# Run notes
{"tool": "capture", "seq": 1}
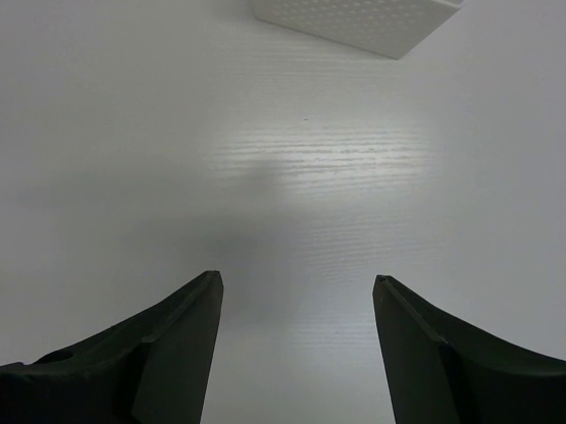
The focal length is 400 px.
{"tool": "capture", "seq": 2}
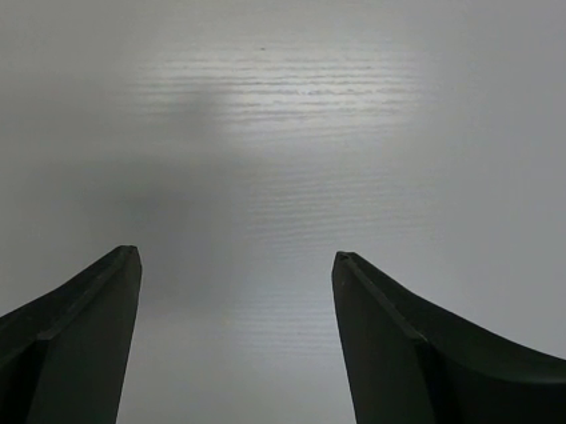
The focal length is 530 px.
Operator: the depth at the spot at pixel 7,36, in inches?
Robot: 10.8
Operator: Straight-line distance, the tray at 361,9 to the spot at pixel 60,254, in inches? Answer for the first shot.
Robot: 10.9
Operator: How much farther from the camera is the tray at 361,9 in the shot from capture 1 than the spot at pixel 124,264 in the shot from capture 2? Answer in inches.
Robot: 4.7
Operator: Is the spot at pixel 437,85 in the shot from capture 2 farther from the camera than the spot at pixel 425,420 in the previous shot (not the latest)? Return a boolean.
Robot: True
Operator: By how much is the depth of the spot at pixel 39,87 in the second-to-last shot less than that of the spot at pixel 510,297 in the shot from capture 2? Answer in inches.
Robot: 2.1
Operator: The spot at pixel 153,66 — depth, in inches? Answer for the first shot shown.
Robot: 12.0
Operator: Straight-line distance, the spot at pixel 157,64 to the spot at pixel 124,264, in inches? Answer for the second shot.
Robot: 7.6
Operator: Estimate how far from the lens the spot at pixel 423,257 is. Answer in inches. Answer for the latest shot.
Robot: 13.4
